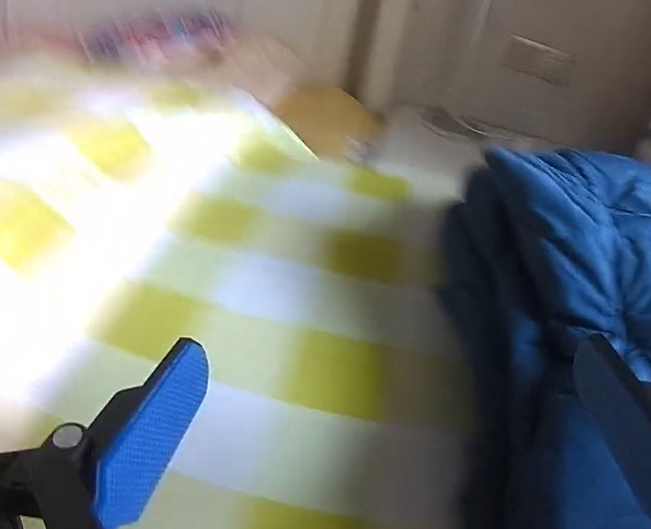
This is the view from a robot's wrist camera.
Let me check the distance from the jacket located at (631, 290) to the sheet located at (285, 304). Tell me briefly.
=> Straight line: 0.203 metres.
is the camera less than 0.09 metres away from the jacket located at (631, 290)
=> no
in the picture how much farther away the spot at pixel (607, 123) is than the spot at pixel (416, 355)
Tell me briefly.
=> About 0.690 metres further away.
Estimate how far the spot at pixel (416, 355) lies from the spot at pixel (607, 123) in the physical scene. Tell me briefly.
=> Somewhere around 1.058 metres.
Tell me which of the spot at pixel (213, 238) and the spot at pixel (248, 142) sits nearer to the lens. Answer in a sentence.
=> I'd say the spot at pixel (213, 238).
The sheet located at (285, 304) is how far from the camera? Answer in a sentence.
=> That's 0.284 metres.
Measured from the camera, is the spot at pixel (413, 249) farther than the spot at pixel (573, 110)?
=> no
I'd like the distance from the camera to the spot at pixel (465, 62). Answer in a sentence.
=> The spot at pixel (465, 62) sits about 0.944 metres away.
